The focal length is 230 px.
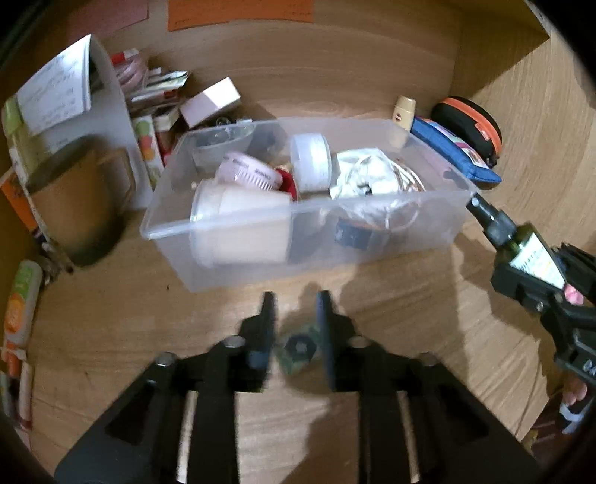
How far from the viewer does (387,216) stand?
0.150 m

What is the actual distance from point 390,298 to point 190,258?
151 mm

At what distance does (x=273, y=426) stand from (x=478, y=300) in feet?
0.673

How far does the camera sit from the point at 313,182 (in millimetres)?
222

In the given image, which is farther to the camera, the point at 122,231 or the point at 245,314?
the point at 122,231

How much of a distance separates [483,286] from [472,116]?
0.290 meters

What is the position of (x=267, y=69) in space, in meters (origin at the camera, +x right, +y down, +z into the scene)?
(-0.044, -0.252, 0.263)

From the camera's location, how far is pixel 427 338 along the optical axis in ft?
0.471

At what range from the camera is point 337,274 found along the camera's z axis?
184 mm

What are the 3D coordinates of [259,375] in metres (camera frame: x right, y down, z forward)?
(-0.013, 0.047, 0.070)

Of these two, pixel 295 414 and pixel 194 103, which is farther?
pixel 194 103

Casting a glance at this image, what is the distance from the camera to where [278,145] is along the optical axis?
0.251m

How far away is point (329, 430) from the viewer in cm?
10.2

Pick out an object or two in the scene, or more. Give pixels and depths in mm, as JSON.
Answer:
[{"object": "little hexagonal green case", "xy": [298, 350], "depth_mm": 129}, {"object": "pale cup", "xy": [238, 220], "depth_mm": 119}, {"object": "white tub", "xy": [311, 162], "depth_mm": 209}, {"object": "pink-and-white jar", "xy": [248, 173], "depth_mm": 179}]

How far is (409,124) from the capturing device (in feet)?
1.086

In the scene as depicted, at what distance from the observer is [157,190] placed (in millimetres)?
135

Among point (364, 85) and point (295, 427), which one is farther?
point (364, 85)

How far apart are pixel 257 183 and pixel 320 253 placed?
77 millimetres
